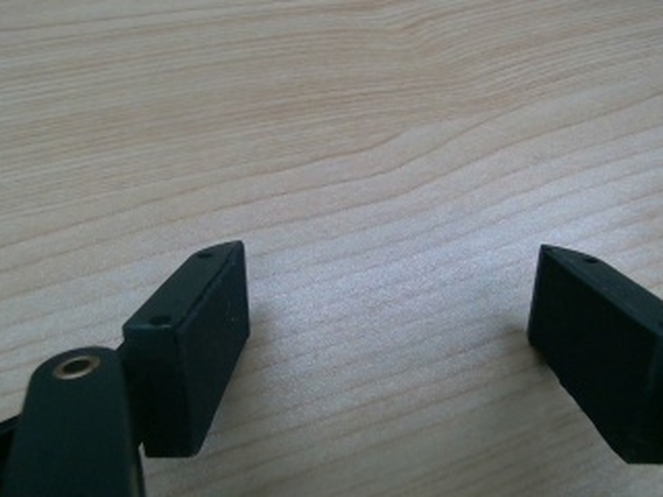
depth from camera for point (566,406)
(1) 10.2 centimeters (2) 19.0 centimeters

(1) 10.2 centimeters

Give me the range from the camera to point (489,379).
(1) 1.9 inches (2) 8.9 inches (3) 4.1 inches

(3) 4.1 inches

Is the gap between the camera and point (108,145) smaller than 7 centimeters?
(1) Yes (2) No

(2) No

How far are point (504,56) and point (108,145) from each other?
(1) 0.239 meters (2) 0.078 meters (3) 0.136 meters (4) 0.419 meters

(3) 0.136 meters

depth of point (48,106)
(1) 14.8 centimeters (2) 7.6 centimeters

(1) 14.8 centimeters

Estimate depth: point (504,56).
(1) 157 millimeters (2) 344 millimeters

(1) 157 millimeters

